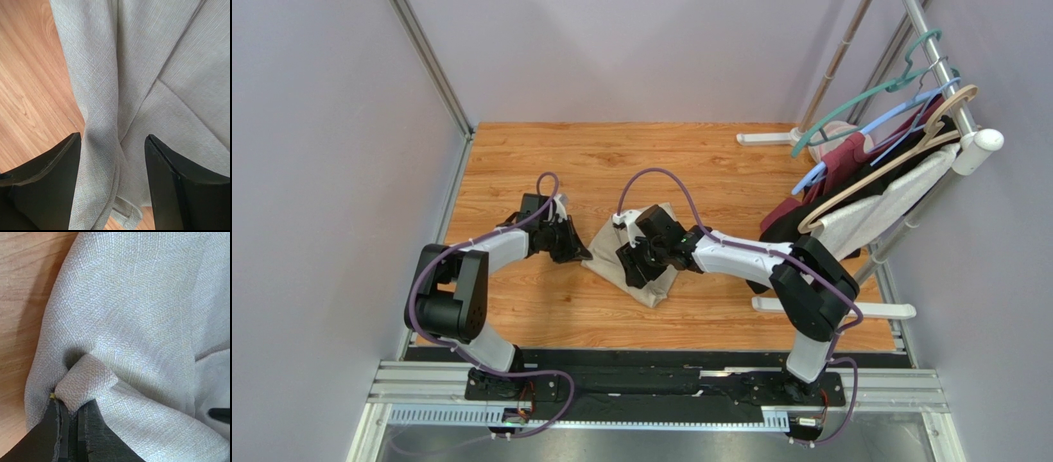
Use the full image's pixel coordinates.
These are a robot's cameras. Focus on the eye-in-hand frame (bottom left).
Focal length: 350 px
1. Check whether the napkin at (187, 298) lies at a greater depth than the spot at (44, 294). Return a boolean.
true
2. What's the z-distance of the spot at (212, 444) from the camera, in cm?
21.3
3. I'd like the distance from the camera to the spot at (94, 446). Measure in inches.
3.4
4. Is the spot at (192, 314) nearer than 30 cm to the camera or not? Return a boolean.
true
